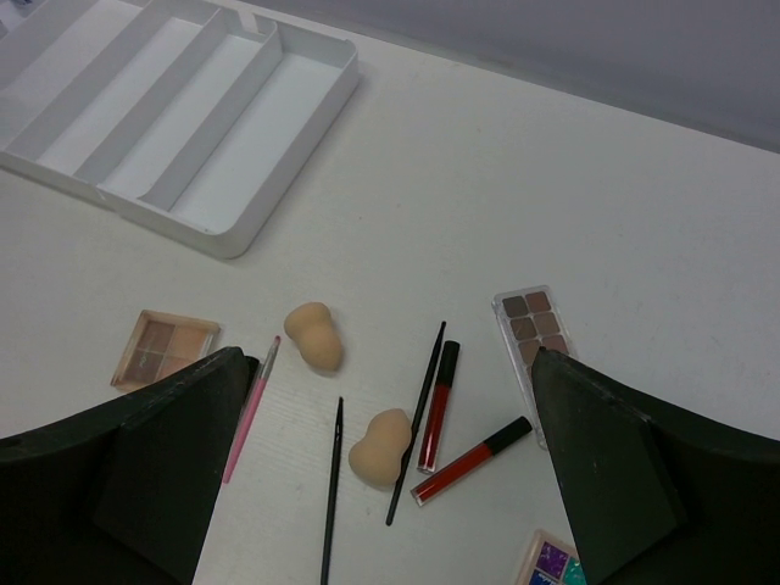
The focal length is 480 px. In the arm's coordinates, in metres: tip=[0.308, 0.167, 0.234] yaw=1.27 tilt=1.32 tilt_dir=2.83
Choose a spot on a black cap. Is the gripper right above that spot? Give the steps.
Black cap: at (445, 377)
Where the gripper would land: (386, 453)
Error right in the image ≈ 0.046 m
Error up in the image ≈ 0.059 m
Image right, in the arm's axes = (cos(yaw), sin(yaw)) = (cos(1.27), sin(1.27)) = (0.296, 0.955)
Image up, in the arm's axes = (-sin(yaw), cos(yaw)) = (-0.955, 0.296)
Move = error right × image right + error up × image up = 0.046 × (0.296, 0.955) + 0.059 × (-0.955, 0.296) = (-0.043, 0.061) m
New position = tip + move = (0.308, 0.167) + (-0.043, 0.061) = (0.265, 0.228) m
Distance to move = √((-0.043)² + 0.061²) = 0.075 m
Lined up (within 0.02 m)? 0.075 ≥ 0.02, so no
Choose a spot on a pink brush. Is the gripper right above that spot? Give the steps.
Pink brush: at (263, 374)
Where the gripper would land: (386, 453)
Error right in the image ≈ -0.097 m
Error up in the image ≈ 0.064 m
Image right, in the arm's axes = (cos(yaw), sin(yaw)) = (cos(1.27), sin(1.27)) = (0.296, 0.955)
Image up, in the arm's axes = (-sin(yaw), cos(yaw)) = (-0.955, 0.296)
Move = error right × image right + error up × image up = -0.097 × (0.296, 0.955) + 0.064 × (-0.955, 0.296) = (-0.090, -0.074) m
New position = tip + move = (0.308, 0.167) + (-0.090, -0.074) = (0.218, 0.093) m
Distance to move = √((-0.090)² + (-0.074)²) = 0.117 m
Lined up (within 0.02 m)? 0.117 ≥ 0.02, so no
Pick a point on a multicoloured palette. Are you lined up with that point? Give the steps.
Multicoloured palette: at (551, 563)
Where the gripper would land: (386, 453)
Error right in the image ≈ 0.113 m
Error up in the image ≈ -0.070 m
Image right, in the arm's axes = (cos(yaw), sin(yaw)) = (cos(1.27), sin(1.27)) = (0.296, 0.955)
Image up, in the arm's axes = (-sin(yaw), cos(yaw)) = (-0.955, 0.296)
Move = error right × image right + error up × image up = 0.113 × (0.296, 0.955) + (-0.070) × (-0.955, 0.296) = (0.100, 0.087) m
New position = tip + move = (0.308, 0.167) + (0.100, 0.087) = (0.408, 0.254) m
Distance to move = √(0.100² + 0.087²) = 0.133 m
Lined up (within 0.02 m)? 0.133 ≥ 0.02, so no
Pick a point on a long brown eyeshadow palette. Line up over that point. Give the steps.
Long brown eyeshadow palette: at (529, 317)
Where the gripper would land: (386, 453)
Error right in the image ≈ 0.122 m
Error up in the image ≈ 0.114 m
Image right, in the arm's axes = (cos(yaw), sin(yaw)) = (cos(1.27), sin(1.27)) = (0.296, 0.955)
Image up, in the arm's axes = (-sin(yaw), cos(yaw)) = (-0.955, 0.296)
Move = error right × image right + error up × image up = 0.122 × (0.296, 0.955) + 0.114 × (-0.955, 0.296) = (-0.073, 0.150) m
New position = tip + move = (0.308, 0.167) + (-0.073, 0.150) = (0.235, 0.317) m
Distance to move = √((-0.073)² + 0.150²) = 0.167 m
Lined up already (within 0.02 m)? 0.167 ≥ 0.02, so no
